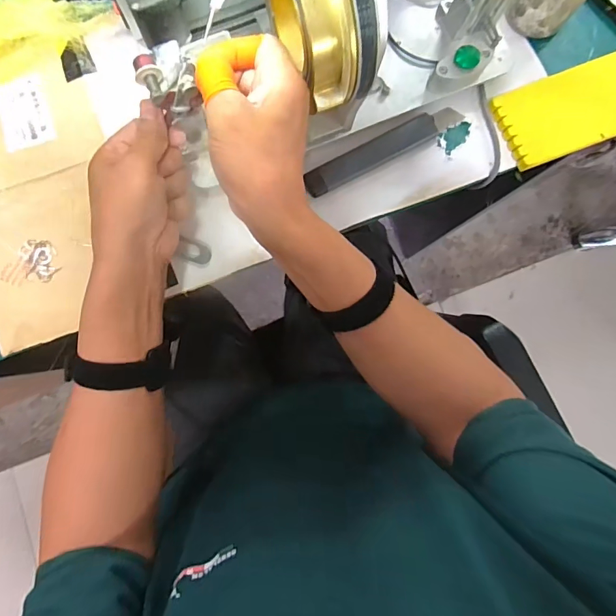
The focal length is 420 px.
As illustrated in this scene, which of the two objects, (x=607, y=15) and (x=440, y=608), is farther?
(x=607, y=15)

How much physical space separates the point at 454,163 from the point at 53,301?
1.375 ft

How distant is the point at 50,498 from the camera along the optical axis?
12.62 inches

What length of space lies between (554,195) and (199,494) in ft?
3.687

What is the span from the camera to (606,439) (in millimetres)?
1071

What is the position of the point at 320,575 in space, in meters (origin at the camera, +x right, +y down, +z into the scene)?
(0.005, 0.150, 0.258)

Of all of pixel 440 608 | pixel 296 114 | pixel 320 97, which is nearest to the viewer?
pixel 440 608

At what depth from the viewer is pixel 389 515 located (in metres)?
0.296

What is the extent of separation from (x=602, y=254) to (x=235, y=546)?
3.590ft

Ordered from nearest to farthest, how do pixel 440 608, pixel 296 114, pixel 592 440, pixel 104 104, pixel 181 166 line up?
pixel 440 608 < pixel 296 114 < pixel 181 166 < pixel 104 104 < pixel 592 440

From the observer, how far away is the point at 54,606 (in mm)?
296

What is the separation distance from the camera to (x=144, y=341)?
0.319 m

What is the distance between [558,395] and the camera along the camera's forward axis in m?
1.107

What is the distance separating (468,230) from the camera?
3.776ft

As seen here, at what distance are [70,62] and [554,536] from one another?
0.559 metres

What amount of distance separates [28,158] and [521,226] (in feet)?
3.736

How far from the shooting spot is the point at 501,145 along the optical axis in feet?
1.385

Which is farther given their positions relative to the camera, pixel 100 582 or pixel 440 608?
pixel 100 582

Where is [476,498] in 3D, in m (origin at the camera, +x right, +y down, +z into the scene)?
(0.106, 0.119, 0.292)

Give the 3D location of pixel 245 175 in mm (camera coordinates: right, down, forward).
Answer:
(-39, -83, 245)

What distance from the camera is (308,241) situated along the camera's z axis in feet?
0.894

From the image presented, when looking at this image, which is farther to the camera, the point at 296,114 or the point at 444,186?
the point at 444,186

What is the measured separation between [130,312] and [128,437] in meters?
0.097
